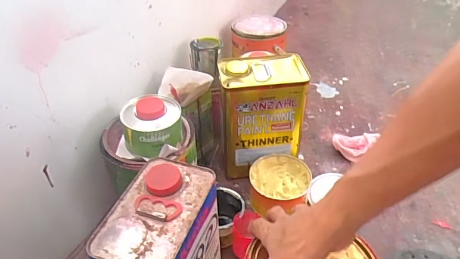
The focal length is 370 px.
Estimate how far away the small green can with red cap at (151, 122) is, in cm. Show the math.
Edges: (150, 94), (150, 158)
Real span ≈ 10.9 cm
Apparent span = 158 − 94 = 64 px
Distance from the camera = focal length × real span ÷ apparent span = 370 × 10.9 ÷ 64 = 63.0 cm
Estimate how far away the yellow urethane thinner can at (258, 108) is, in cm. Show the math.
Edges: (245, 57), (245, 177)
Real span ≈ 25.4 cm
Apparent span = 177 − 57 = 120 px
Distance from the camera = focal length × real span ÷ apparent span = 370 × 25.4 ÷ 120 = 78.3 cm
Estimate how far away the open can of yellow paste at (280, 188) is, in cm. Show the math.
Edges: (249, 178), (312, 178)
Real span ≈ 12.9 cm
Apparent span = 312 − 249 = 63 px
Distance from the camera = focal length × real span ÷ apparent span = 370 × 12.9 ÷ 63 = 75.8 cm
